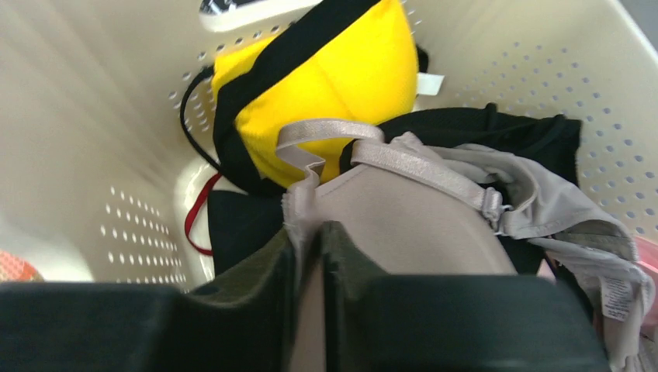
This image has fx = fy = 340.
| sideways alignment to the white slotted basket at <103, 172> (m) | 0.08 to the left |
